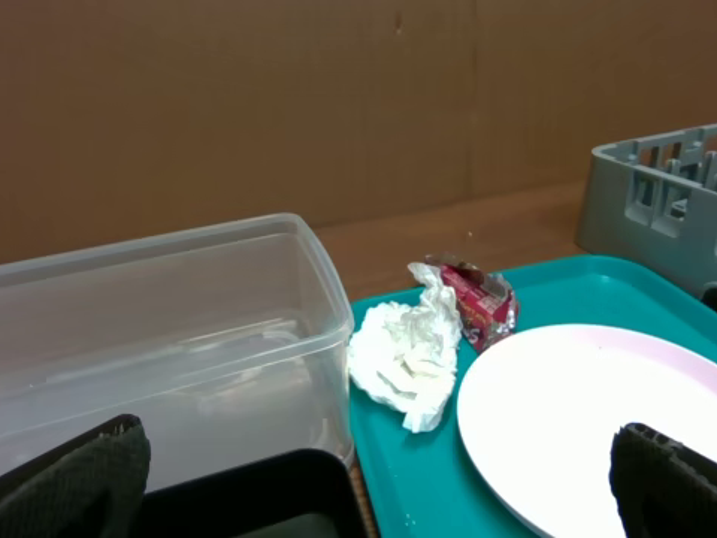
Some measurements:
- Is the spot at <289, 144> out past 1 meter from the camera?
- No
- What distance separates the spot at <710, 499> from the camera?
- 0.066 meters
- Seen from the camera, which is farther off, the spot at <278, 21> or the spot at <318, 224>?
- The spot at <318, 224>
- For the log: distance between the spot at <710, 499> and the spot at <117, 250>?
- 0.383 meters
- Looking at this photo, what's the depth of the spot at <674, 365>?
- 0.325 meters
